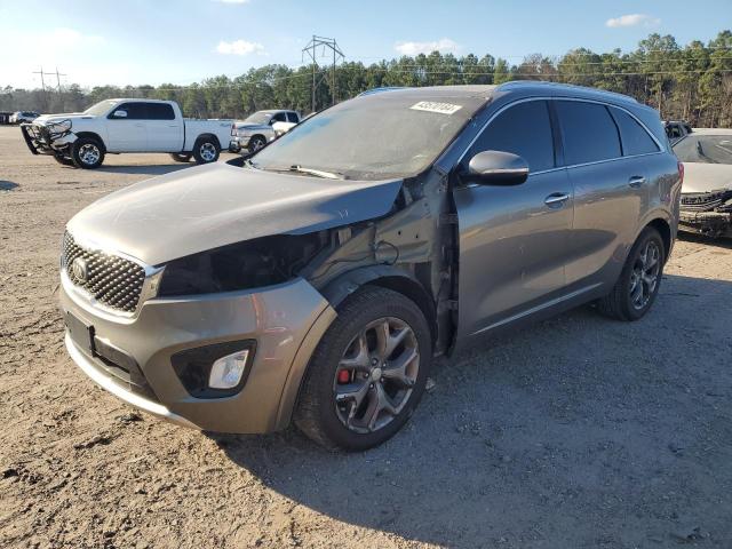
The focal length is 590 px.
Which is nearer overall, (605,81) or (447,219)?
(447,219)

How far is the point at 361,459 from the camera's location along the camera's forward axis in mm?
3033

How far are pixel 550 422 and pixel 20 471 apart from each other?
279 cm

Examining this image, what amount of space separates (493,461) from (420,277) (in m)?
1.03

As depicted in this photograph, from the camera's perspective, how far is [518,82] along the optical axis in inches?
162

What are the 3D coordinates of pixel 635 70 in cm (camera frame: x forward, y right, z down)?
(6669, 3033, -2299)

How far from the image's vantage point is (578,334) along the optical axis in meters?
4.85

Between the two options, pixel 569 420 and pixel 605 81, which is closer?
pixel 569 420

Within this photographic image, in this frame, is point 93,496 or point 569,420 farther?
point 569,420

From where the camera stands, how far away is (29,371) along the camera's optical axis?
3.79m

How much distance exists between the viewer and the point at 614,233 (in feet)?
15.1

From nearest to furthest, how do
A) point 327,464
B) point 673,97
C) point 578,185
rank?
point 327,464 → point 578,185 → point 673,97

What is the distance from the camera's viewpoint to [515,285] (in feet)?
12.3

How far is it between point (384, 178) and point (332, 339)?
1.00 metres

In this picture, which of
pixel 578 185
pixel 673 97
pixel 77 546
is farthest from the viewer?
pixel 673 97

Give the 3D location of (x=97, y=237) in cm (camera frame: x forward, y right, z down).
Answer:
(283, -128, -18)

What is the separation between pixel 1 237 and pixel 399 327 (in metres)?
6.60

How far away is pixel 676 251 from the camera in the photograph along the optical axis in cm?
820

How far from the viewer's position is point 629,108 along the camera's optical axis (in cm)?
505

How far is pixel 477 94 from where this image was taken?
380cm

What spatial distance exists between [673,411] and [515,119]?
2.07 meters

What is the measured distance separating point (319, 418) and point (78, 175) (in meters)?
14.7

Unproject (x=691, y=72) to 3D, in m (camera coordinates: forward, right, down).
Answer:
(59.53, 32.71, -20.29)
